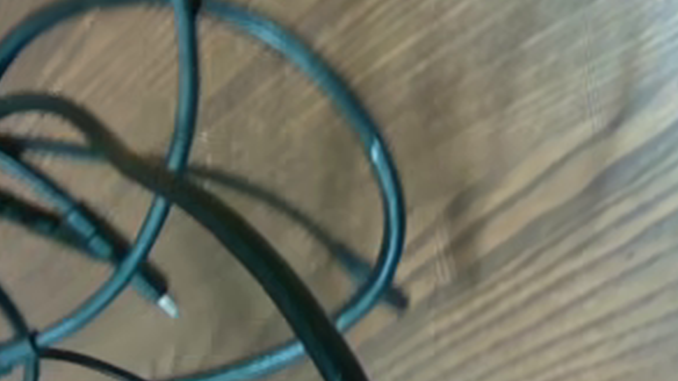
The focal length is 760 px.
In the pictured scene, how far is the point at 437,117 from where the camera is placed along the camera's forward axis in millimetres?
280

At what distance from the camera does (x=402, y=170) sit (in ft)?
0.97

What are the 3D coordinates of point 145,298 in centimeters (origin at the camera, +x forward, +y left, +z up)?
(43.8, 10.8, -6.2)

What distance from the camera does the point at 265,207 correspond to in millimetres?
353

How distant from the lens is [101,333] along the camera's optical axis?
48.7cm

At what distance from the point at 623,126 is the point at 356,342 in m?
0.16

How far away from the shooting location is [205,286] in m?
0.40

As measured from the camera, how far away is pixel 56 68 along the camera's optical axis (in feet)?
1.39

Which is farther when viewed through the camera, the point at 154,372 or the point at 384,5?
the point at 154,372

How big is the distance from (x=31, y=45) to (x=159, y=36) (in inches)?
4.21

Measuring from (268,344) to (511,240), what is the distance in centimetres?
16.1

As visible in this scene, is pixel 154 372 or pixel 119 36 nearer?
pixel 119 36

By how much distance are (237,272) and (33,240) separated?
0.612 ft

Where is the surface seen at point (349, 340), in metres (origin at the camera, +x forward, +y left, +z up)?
(0.345, -0.005, -0.069)

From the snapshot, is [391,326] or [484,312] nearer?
[484,312]

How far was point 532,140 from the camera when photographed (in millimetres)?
258

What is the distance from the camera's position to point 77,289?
1.598 ft

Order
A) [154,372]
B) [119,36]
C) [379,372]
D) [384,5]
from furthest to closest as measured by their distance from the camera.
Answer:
[154,372] > [119,36] > [379,372] > [384,5]

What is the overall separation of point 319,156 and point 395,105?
4.8 cm

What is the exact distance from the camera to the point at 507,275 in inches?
11.02

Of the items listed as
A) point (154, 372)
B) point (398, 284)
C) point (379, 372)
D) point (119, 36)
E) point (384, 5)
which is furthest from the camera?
point (154, 372)

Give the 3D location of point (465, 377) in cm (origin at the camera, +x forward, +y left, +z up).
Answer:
(30.8, -5.3, -7.8)

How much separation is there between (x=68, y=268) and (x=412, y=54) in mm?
299
